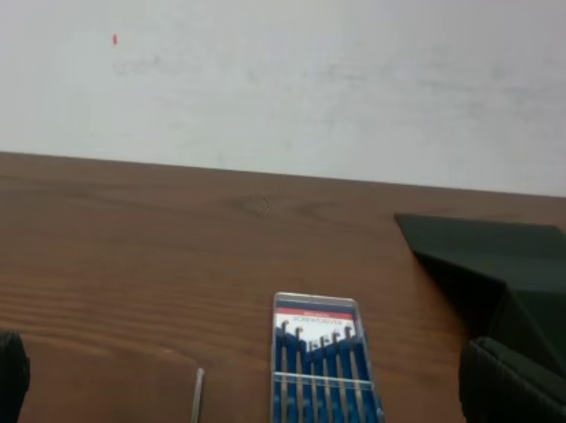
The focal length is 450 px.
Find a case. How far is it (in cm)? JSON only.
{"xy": [318, 371], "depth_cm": 31.0}
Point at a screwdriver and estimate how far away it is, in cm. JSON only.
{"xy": [195, 414], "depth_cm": 28.5}
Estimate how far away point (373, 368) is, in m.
0.328
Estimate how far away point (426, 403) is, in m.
0.303
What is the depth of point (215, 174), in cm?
62.0
